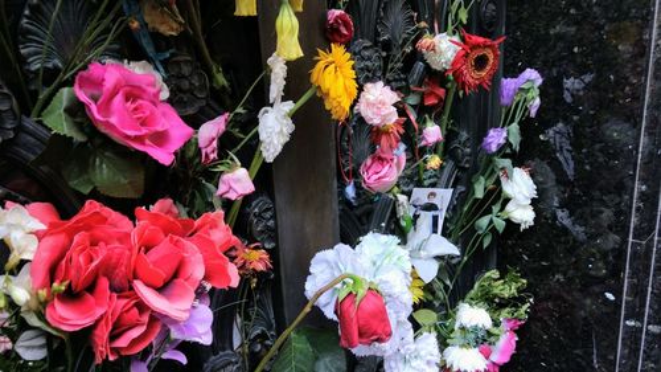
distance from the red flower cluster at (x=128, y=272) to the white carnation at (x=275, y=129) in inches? About 10.3 inches.
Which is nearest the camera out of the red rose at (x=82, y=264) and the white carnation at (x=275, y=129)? The red rose.
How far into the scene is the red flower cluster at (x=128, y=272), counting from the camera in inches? About 28.6 inches.
